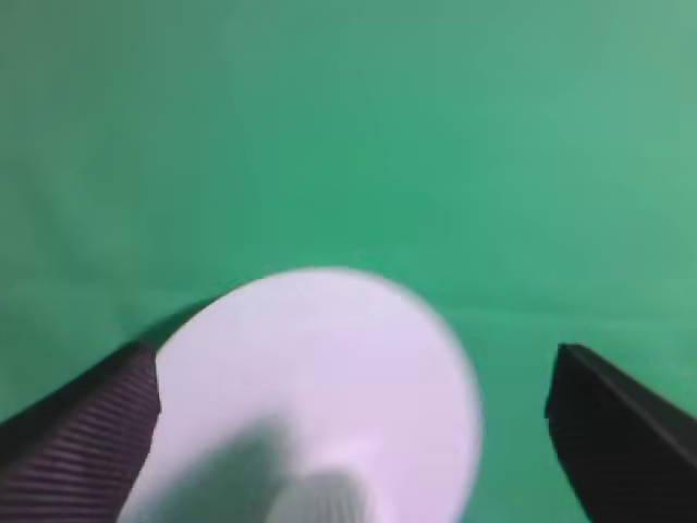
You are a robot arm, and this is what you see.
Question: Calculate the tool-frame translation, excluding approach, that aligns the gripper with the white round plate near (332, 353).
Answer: Left: 8 millimetres, down: 24 millimetres

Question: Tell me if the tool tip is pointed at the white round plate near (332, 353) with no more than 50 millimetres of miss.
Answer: Yes

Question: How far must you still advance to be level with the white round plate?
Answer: 50 millimetres

